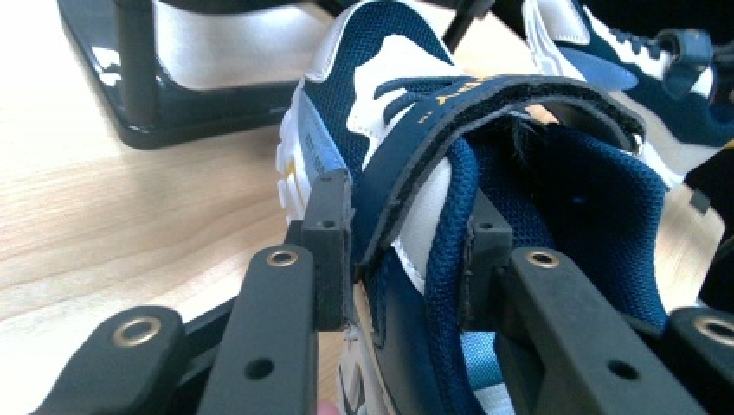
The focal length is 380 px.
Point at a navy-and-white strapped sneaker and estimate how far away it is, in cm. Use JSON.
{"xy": [656, 73], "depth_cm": 29.9}
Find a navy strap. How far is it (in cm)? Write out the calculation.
Position in the image: (686, 44)
Edge pixels: (682, 29), (690, 87)
Apparent span = sqrt((690 - 682)**2 + (87 - 29)**2) = 59 px
True span ~ 4.7 cm
Distance from the camera = focal length * true span / apparent span = 380 * 4.7 / 59 = 30.3 cm
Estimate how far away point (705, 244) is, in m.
0.399
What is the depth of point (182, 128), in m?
0.208
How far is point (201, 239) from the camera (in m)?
0.186
